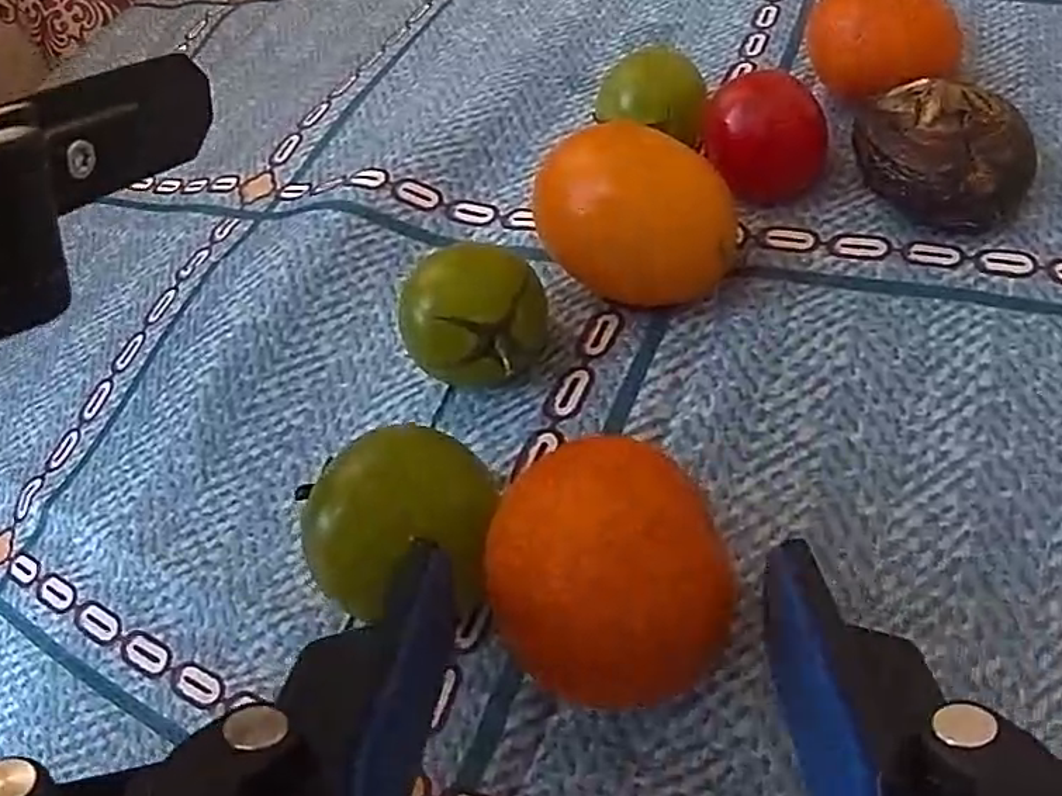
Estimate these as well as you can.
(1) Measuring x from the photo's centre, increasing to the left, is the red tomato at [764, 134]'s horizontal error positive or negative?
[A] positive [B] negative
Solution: [B] negative
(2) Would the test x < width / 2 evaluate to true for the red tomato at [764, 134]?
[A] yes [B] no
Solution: [B] no
